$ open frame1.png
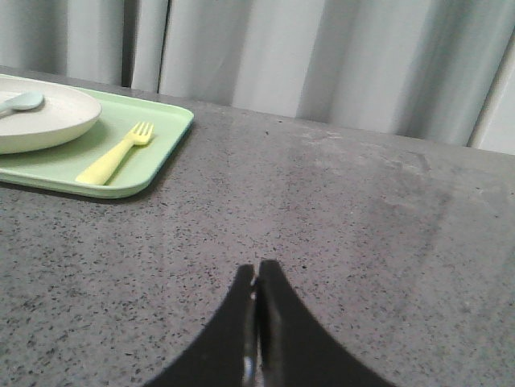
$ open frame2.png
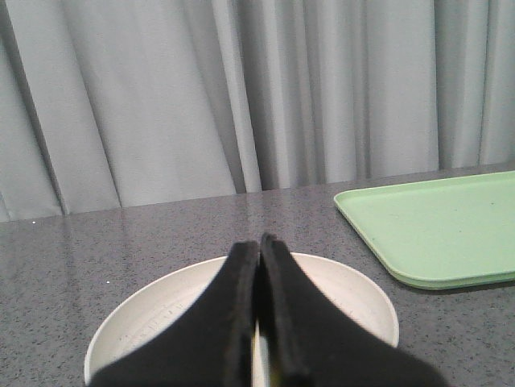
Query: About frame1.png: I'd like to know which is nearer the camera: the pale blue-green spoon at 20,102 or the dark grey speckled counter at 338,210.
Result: The dark grey speckled counter
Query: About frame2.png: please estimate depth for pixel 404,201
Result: 534 millimeters
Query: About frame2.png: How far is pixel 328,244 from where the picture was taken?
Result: 429 millimeters
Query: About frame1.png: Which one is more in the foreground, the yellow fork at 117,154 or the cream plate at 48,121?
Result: The yellow fork
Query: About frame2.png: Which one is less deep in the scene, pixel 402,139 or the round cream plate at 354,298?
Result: The round cream plate at 354,298
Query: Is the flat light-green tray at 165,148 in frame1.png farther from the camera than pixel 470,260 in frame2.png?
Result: Yes
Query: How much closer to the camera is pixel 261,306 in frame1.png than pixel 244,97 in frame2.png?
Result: 532 millimeters
